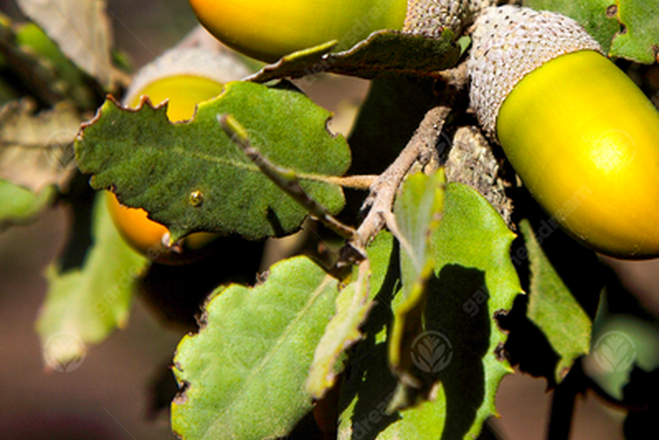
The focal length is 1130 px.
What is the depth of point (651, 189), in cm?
9.7
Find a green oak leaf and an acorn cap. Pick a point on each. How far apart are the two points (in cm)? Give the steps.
Green oak leaf: at (438, 353), depth ≈ 10.1 cm
Acorn cap: at (516, 53), depth ≈ 10.4 cm
Gap in the image plane ≈ 2.8 cm
Depth gap = 10.4 − 10.1 = 0.3 cm
Straight-line distance = √(gap in the image plane² + depth gap²) = √(2.8² + 0.3²) = 2.8 cm
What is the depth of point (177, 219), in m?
0.10
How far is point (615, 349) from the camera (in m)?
0.15
